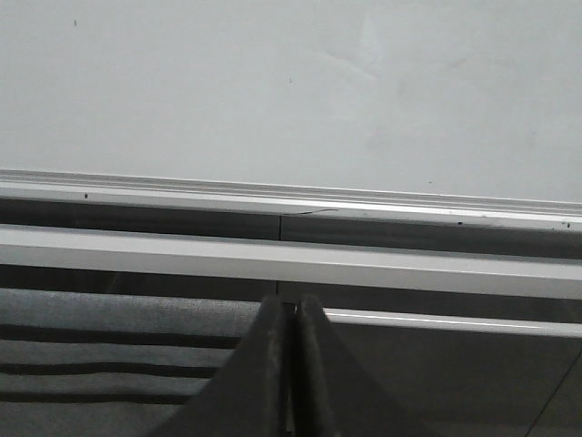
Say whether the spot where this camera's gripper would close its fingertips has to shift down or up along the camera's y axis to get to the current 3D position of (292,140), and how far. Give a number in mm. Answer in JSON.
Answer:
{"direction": "up", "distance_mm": 69}

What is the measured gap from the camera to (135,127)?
0.896 feet

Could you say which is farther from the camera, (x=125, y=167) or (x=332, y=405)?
(x=125, y=167)

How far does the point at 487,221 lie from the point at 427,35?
0.351 ft

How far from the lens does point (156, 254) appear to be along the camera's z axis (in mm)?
249

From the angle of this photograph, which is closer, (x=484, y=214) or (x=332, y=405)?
(x=332, y=405)

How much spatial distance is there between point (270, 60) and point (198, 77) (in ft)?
0.139

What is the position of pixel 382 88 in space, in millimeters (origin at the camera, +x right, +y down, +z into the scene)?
(51, -62, 252)

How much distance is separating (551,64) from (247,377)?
0.804 feet

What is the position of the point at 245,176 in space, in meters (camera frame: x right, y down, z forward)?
(-0.029, -0.015, 0.280)

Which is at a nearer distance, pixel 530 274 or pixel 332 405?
pixel 332 405

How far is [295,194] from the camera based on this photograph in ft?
0.803

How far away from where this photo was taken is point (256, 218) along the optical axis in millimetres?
258

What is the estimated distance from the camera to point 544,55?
241 millimetres

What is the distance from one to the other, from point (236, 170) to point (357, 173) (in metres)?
0.075

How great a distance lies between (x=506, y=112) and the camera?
25.5 centimetres

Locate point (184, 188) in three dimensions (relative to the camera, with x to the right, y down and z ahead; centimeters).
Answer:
(-5.9, -0.6, 24.7)

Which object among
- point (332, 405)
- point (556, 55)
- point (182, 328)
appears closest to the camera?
point (332, 405)

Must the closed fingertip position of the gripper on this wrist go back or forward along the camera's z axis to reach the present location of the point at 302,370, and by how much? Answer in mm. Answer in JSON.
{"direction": "back", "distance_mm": 24}

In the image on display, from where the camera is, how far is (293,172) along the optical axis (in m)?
0.278

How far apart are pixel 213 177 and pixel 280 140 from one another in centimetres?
5.0

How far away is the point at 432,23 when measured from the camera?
236 mm

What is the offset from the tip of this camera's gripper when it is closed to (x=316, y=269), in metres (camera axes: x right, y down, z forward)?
(0.015, 0.006, 0.135)

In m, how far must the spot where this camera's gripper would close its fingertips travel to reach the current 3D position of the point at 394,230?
0.154

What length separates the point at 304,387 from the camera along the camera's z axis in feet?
0.290

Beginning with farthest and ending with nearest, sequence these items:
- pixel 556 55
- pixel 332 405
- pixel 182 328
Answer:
pixel 182 328 > pixel 556 55 > pixel 332 405

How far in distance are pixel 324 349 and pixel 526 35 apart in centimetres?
22.3
